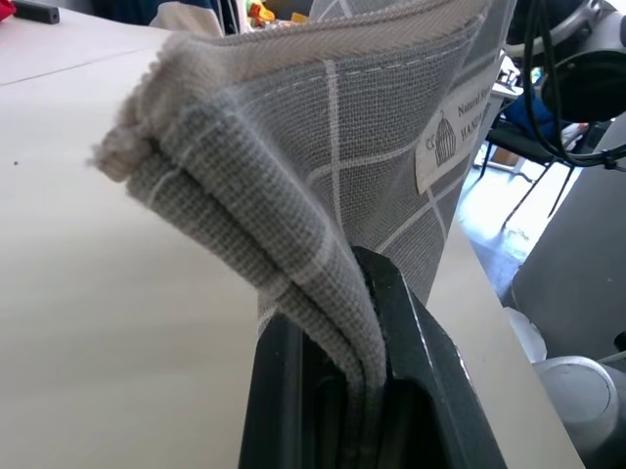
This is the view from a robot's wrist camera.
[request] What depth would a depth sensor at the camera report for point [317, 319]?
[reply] 5.8 cm
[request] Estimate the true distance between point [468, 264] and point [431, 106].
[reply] 21.3 cm
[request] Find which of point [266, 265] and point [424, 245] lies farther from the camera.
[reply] Point [424, 245]
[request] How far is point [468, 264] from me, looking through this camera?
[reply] 27.7 cm
